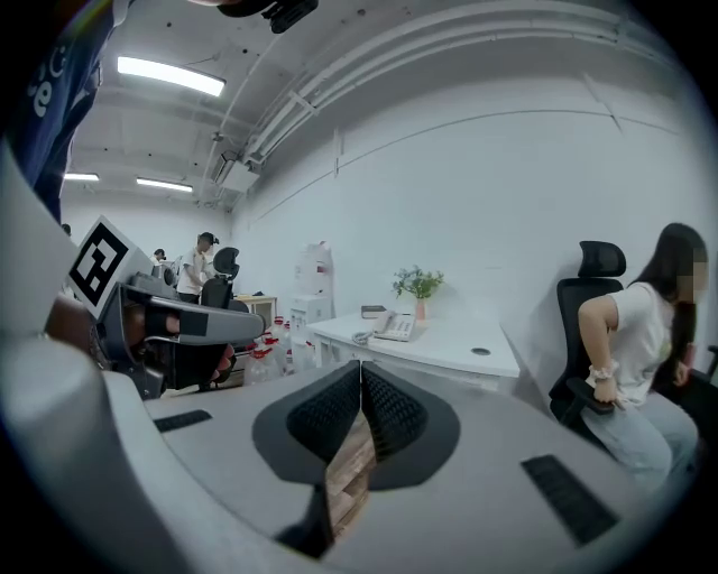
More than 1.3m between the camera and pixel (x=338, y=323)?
no

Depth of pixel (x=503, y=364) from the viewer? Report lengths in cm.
It's roughly 37.6cm from the lens.

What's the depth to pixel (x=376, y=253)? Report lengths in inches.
Roughly 51.7in.

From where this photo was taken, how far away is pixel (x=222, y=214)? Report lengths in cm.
Pixel (x=222, y=214) sits about 397.0cm away.

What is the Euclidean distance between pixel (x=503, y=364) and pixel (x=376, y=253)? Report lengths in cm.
Looks like 108.1cm.

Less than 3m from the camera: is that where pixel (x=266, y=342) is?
yes

